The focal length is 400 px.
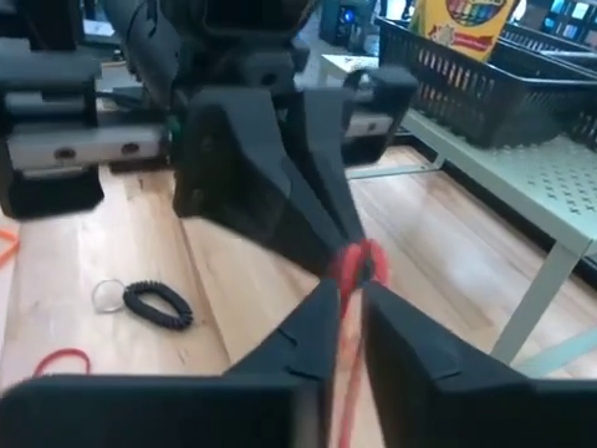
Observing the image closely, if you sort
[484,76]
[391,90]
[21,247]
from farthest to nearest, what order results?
1. [21,247]
2. [484,76]
3. [391,90]

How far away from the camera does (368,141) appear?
8.66 inches

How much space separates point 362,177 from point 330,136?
1.282ft

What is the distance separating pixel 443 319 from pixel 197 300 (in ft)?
0.699

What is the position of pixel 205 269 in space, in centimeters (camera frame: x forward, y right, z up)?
(36.1, -8.1, -4.0)

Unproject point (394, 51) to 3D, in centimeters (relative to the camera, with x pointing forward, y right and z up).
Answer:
(32.8, 8.0, 14.2)

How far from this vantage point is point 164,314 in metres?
0.308

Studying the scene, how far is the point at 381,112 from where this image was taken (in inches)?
7.99

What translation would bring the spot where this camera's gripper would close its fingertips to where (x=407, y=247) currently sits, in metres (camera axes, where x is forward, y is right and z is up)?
(0.322, 0.102, -0.006)

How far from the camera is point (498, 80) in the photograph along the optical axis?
0.245 m

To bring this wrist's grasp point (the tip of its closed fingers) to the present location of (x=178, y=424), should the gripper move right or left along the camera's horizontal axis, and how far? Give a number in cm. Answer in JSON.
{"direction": "left", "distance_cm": 2.6}

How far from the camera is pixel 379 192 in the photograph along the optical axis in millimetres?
518

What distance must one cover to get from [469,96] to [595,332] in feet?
0.863

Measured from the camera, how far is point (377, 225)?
0.456m

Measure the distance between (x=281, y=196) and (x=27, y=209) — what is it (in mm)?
90

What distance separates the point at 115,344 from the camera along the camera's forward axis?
289 millimetres

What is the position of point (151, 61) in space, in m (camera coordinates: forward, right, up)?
(0.178, -0.064, 0.071)

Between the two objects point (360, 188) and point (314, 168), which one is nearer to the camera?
point (314, 168)

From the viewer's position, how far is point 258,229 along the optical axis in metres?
0.154

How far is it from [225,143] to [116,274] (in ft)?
0.801

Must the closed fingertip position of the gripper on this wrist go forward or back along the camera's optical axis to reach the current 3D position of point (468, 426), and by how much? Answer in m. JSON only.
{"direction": "back", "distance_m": 0.061}

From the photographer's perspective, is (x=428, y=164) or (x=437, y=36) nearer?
(x=437, y=36)

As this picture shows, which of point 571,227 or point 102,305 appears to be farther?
point 102,305

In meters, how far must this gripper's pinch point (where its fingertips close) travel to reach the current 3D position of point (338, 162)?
0.066

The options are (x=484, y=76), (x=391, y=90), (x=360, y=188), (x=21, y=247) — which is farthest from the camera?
(x=360, y=188)

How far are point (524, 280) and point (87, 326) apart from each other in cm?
40.6

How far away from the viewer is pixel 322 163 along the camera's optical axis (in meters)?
0.154
